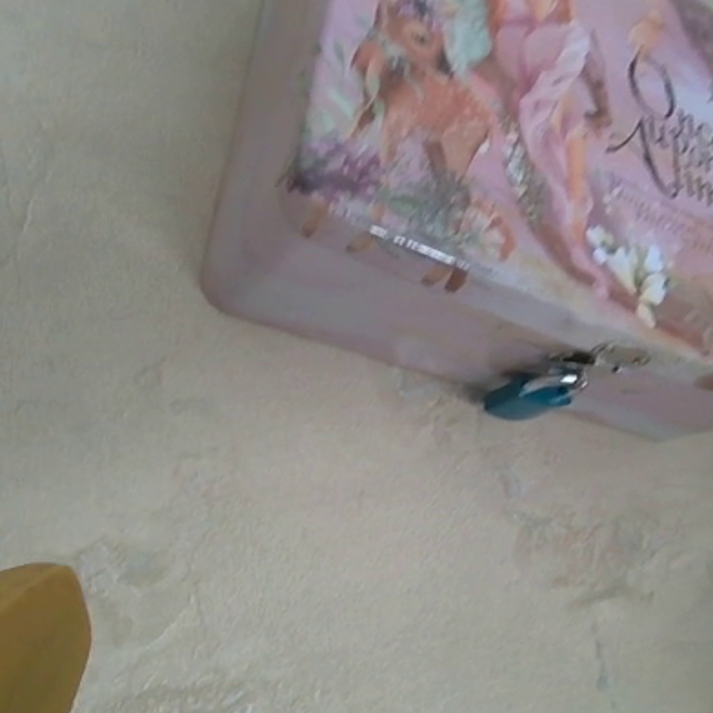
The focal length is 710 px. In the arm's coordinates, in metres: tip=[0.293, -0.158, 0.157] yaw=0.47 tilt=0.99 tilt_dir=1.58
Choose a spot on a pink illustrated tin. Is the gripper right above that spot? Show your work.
Pink illustrated tin: pixel (577, 170)
Going straight down, the gripper lands at: (151, 602)
Offset right in the picture ≈ 0.094 m
Offset up in the picture ≈ 0.134 m
Picture right, in the arm's axes = (cos(yaw), sin(yaw)) = (cos(0.47), sin(0.47)) = (0.892, 0.453)
Picture up, in the arm's axes = (-sin(yaw), cos(yaw)) = (-0.453, 0.892)
Move = offset right × picture right + offset up × picture up = 0.094 × (0.892, 0.453) + 0.134 × (-0.453, 0.892) = (0.023, 0.162) m
New position = tip + move = (0.293, -0.158) + (0.023, 0.162) = (0.316, 0.004) m
Length of the move = √(0.023² + 0.162²) = 0.164 m
Lined up (within 0.02 m)? 0.164 ≥ 0.02, so no
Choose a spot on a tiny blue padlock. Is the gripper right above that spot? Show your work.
Tiny blue padlock: pixel (532, 393)
Going straight down, the gripper lands at: (151, 602)
Offset right in the picture ≈ 0.112 m
Offset up in the picture ≈ 0.073 m
Picture right, in the arm's axes = (cos(yaw), sin(yaw)) = (cos(0.47), sin(0.47)) = (0.892, 0.453)
Picture up, in the arm's axes = (-sin(yaw), cos(yaw)) = (-0.453, 0.892)
Move = offset right × picture right + offset up × picture up = 0.112 × (0.892, 0.453) + 0.073 × (-0.453, 0.892) = (0.067, 0.116) m
New position = tip + move = (0.293, -0.158) + (0.067, 0.116) = (0.360, -0.042) m
Length of the move = √(0.067² + 0.116²) = 0.134 m
Lined up (within 0.02 m)? 0.134 ≥ 0.02, so no
